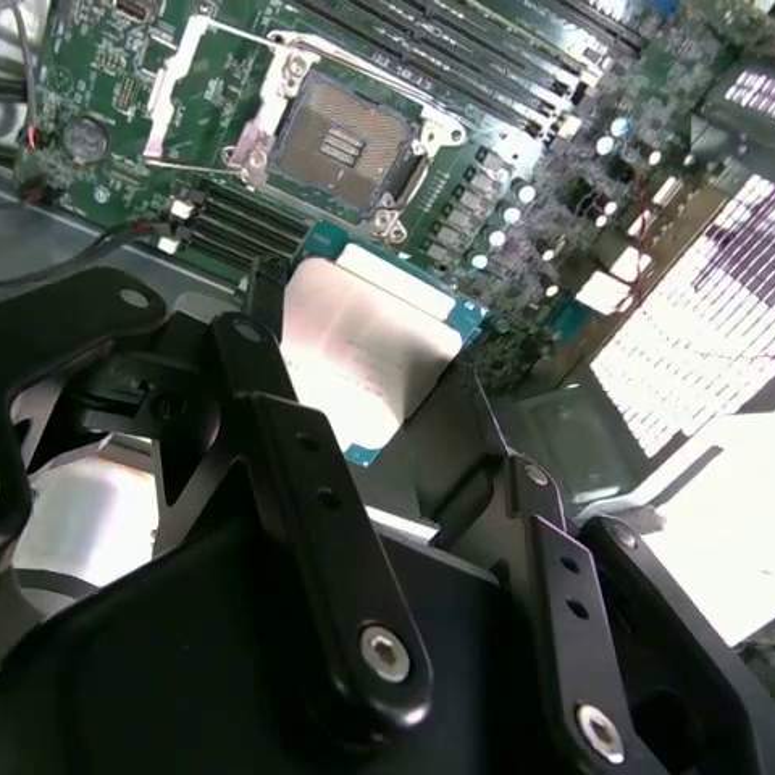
With the gripper opened to 130 millimetres, will the chip fit between the fingers? Format: JSON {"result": true}
How far is the chip at (x=343, y=144) to the motherboard at (x=475, y=138) (millimeters)? Roughly is fine. Format: JSON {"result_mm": 64}
